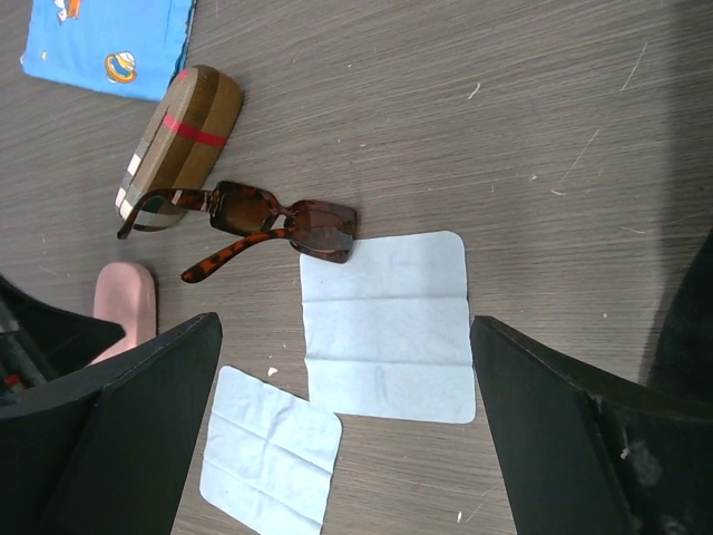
<question>how far away is the spot at pixel (282, 221) from the camera in this shot
(in centimeters)</question>
<answer>Close to 37.1 cm.</answer>
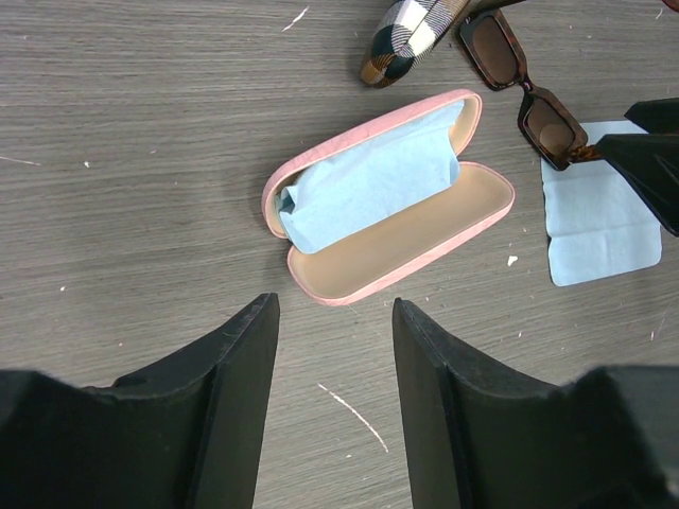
<question>how far away is the spot at pixel (303, 476) from the camera in this shot
(in centimeters)</question>
<answer>Close to 29.0 cm.</answer>
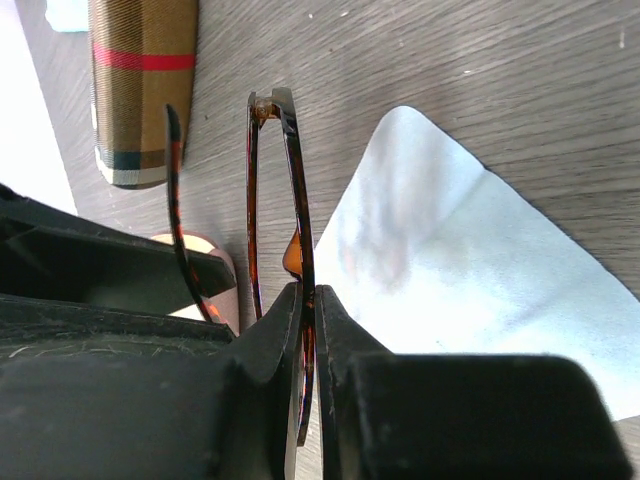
<question>how far away is the spot at pixel (188, 26) from the camera in this shot
(in centimeters)</question>
<answer>Close to 24.6 cm.</answer>
